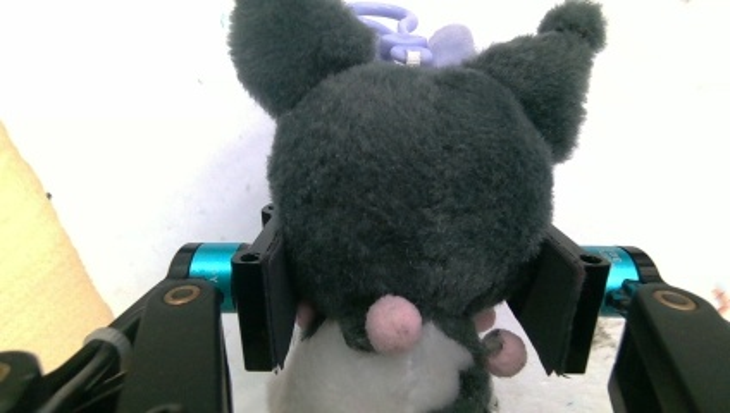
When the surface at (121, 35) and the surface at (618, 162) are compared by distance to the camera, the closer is the surface at (618, 162).
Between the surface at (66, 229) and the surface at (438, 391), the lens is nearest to the surface at (438, 391).
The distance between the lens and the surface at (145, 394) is 1.8 inches.
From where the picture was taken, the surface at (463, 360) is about 2.6 inches away.
